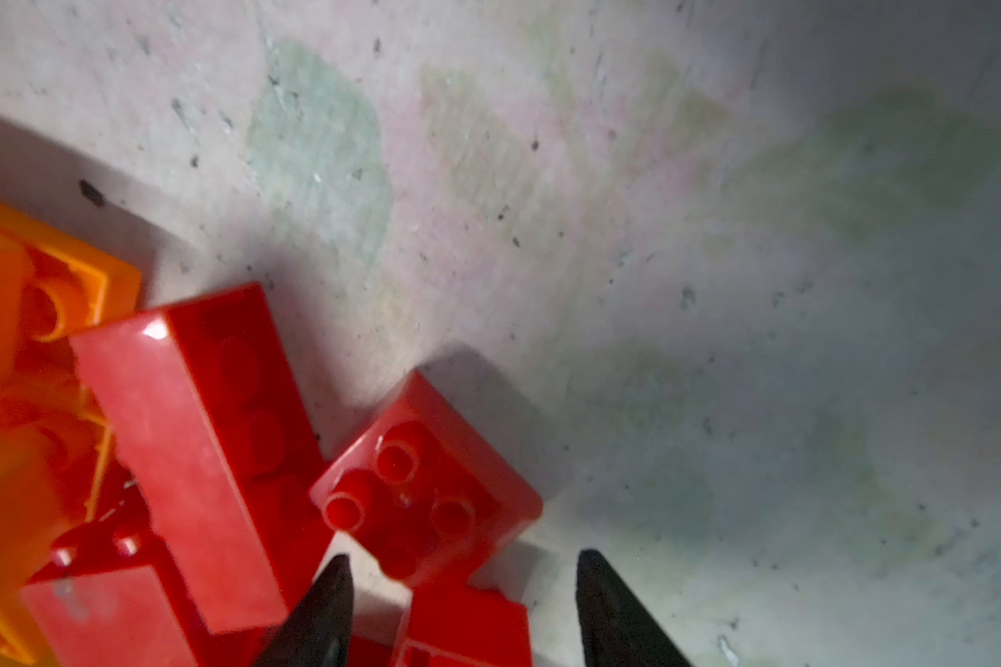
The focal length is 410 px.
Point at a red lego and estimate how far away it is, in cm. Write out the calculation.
Position in the image: (420, 491)
Opposite edges: (360, 434), (484, 561)
Size in pixels = √((484 - 360)² + (561 - 434)²) = 177 px
Physical size ≈ 3.9 cm
Distance = focal length × physical size / size in pixels = 410 × 3.9 / 177 = 9.0 cm
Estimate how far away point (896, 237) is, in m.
0.09
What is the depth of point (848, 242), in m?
0.09
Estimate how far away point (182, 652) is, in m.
0.09
